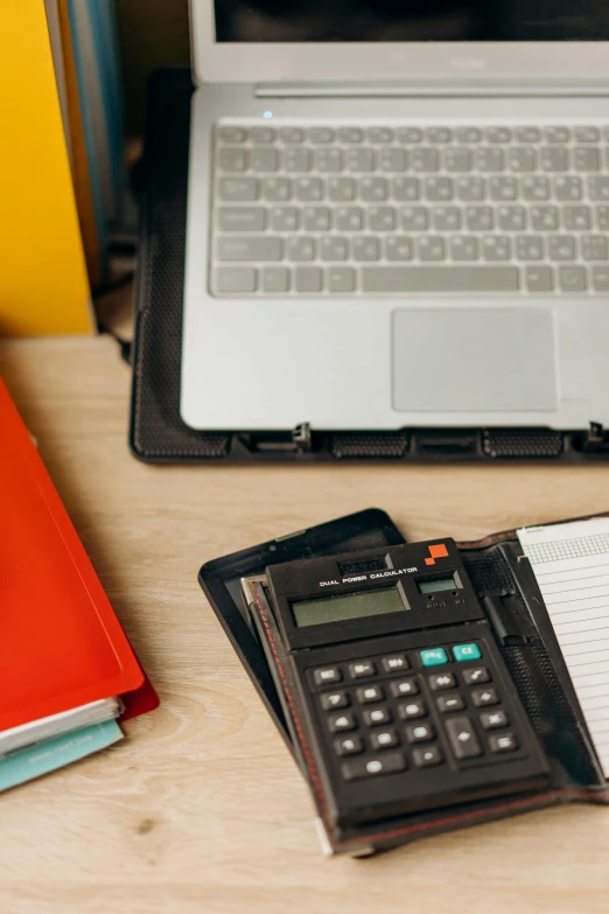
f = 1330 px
**Question:** Let me know the length of the calculator number button at (373,766). (in cm)
**Answer:** 2.8

**Question:** What's the distance to the calculator keypad at (413,710) from the camera position? (in cm)
**Answer:** 59.1

**Question:** Planning a pinch grasp on the calculator at (394,684): how wide is it? (in cm)
**Answer:** 10.3

**Question:** Ignoring perspective, which is bigger, the calculator display screen at (348,607) or the calculator keypad at (413,710)?
**Answer:** calculator keypad

**Question:** Tell me how far it is between the laptop trackpad at (474,360) and the calculator at (394,684). (in cm)
**Answer:** 20.3

**Question:** how far between the calculator number button at (373,766) and the calculator keypad at (413,710)
(in cm)
**Answer:** 3.3

**Question:** Please report the distance between the lens and the calculator at (394,684). (in cm)
**Answer:** 59.8

